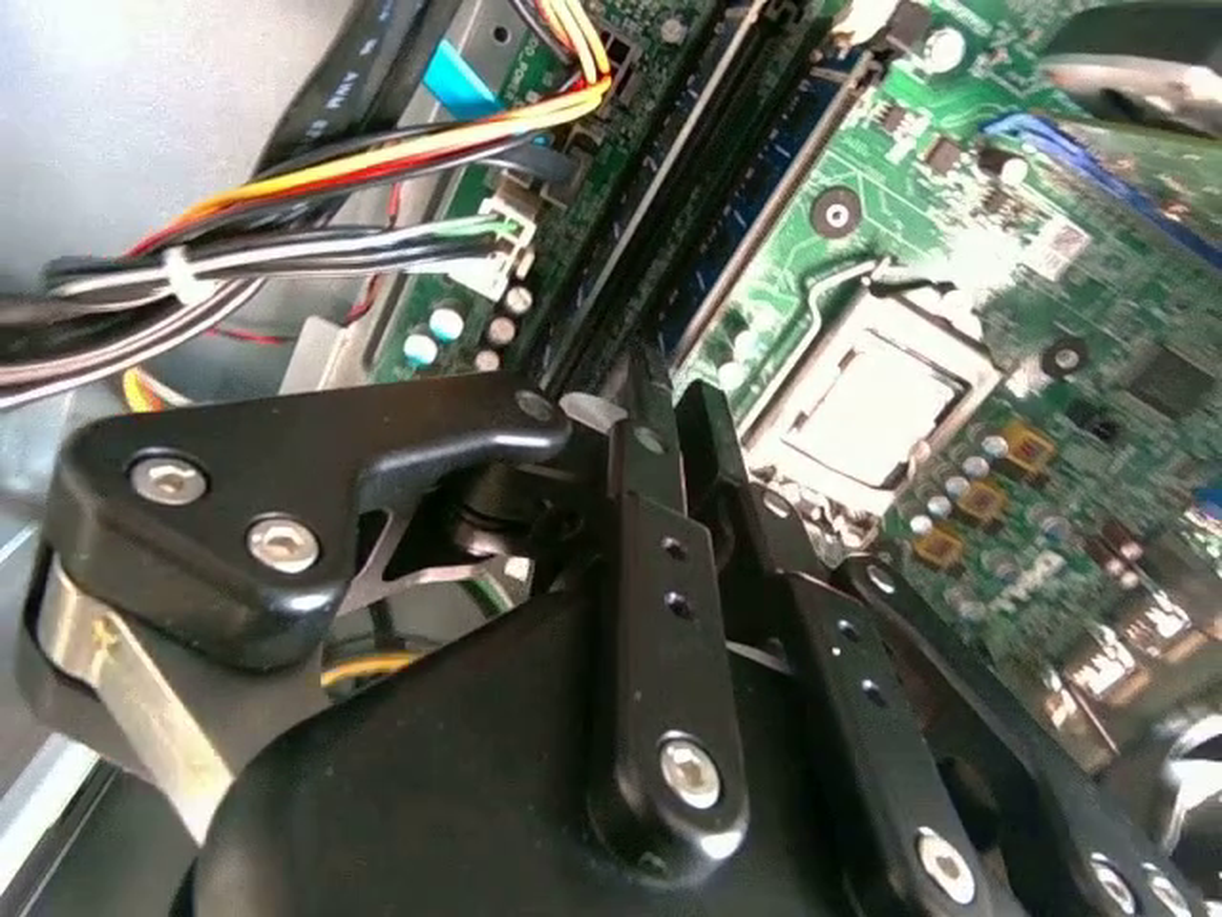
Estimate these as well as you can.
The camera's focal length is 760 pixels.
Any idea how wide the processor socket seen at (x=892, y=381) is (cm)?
about 5.5 cm
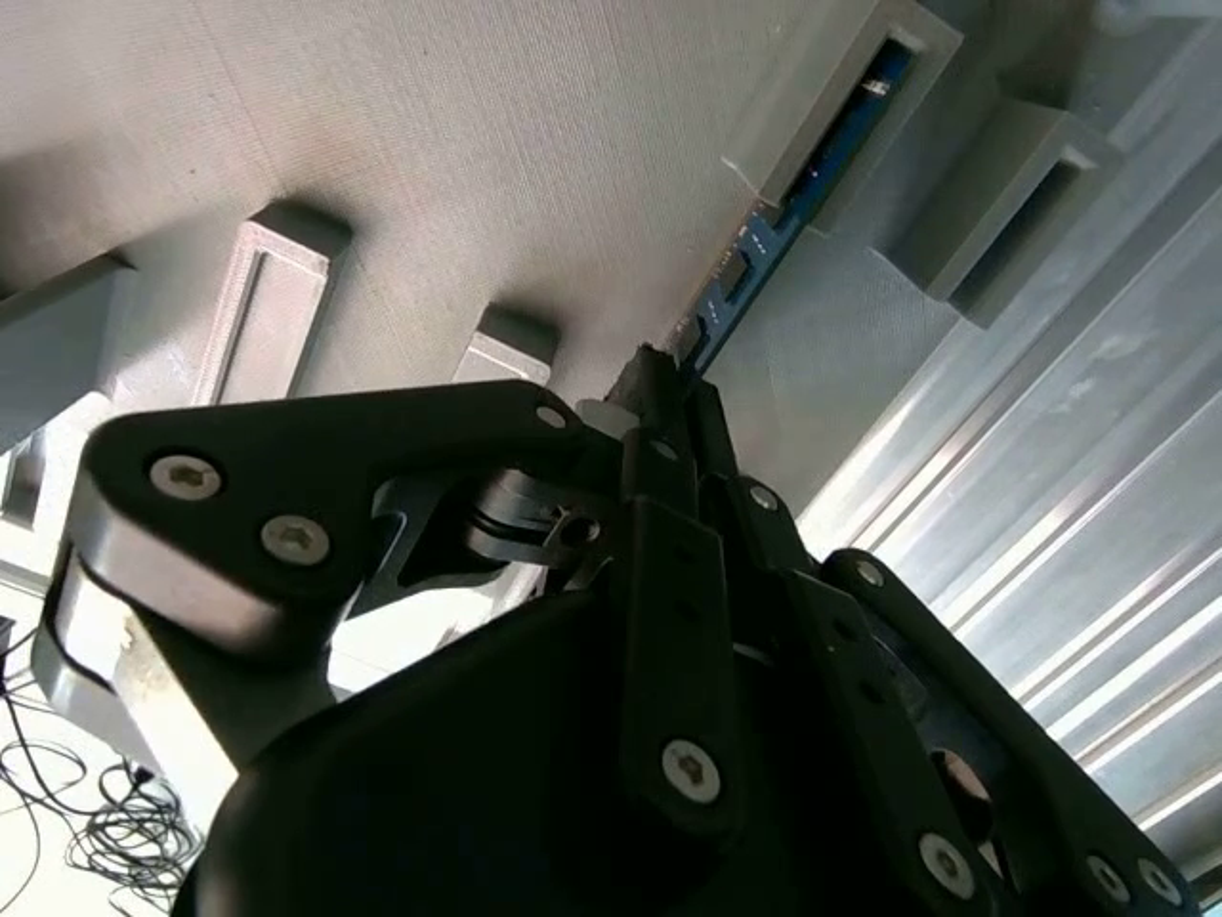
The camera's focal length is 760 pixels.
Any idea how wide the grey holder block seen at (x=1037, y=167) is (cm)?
about 2.4 cm
